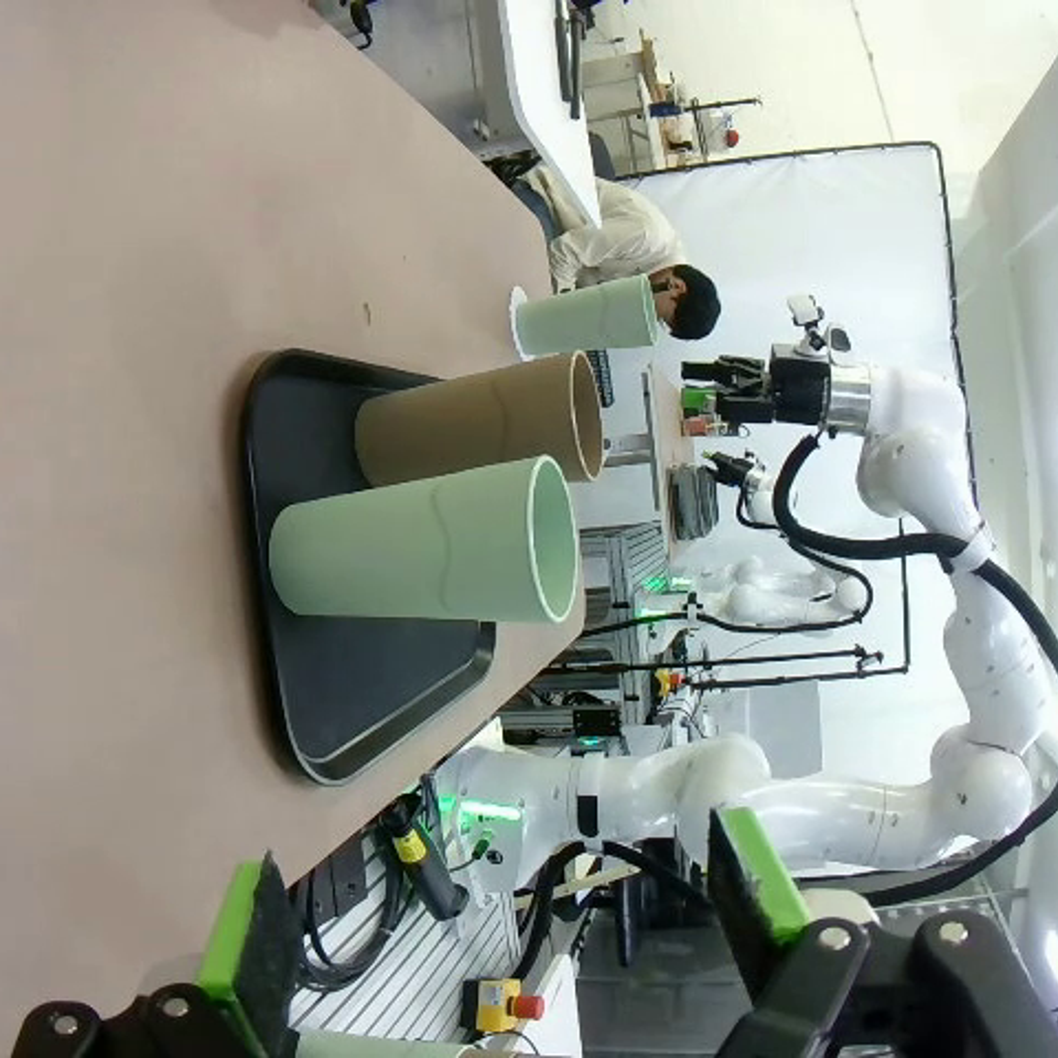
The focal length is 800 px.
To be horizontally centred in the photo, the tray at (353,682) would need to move right.
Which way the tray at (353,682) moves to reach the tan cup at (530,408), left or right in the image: right.
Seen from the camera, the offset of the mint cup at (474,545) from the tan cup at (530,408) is 1.1 inches left, 3.3 inches down and 3.9 inches back.
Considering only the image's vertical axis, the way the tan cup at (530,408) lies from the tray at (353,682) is up.
